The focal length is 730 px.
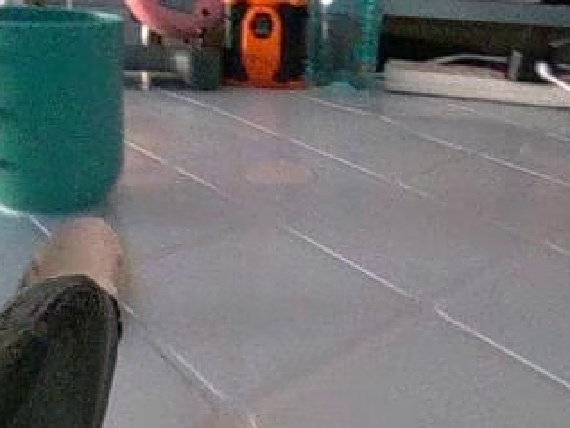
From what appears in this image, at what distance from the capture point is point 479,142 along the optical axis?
0.568 meters

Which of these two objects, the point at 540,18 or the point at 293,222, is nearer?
the point at 293,222

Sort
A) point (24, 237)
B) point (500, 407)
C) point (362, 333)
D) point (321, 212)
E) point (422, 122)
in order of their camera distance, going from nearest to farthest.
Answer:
1. point (500, 407)
2. point (362, 333)
3. point (24, 237)
4. point (321, 212)
5. point (422, 122)

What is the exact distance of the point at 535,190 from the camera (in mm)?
465

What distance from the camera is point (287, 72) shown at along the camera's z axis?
2.385ft

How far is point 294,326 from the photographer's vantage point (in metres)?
0.277

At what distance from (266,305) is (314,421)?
0.078 metres

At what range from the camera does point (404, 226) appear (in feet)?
1.268

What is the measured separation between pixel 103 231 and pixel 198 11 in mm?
483

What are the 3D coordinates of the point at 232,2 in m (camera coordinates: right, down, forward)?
(-0.050, -0.200, 0.711)

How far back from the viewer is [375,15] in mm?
714

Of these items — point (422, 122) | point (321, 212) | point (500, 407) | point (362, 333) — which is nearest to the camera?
point (500, 407)

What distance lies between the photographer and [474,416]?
0.750ft

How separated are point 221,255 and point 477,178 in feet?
0.715

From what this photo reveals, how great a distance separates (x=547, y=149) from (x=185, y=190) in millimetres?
299

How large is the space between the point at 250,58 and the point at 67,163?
0.385 m

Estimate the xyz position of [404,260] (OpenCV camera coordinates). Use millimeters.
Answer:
(56, 22, 345)

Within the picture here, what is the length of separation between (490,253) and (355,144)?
197 millimetres

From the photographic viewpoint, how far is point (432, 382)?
0.245m

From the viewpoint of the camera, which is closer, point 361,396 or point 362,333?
point 361,396

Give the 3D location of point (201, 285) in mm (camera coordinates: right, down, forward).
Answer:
(-35, 30, 303)

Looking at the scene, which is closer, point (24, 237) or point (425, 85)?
point (24, 237)

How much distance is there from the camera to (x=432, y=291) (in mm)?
315
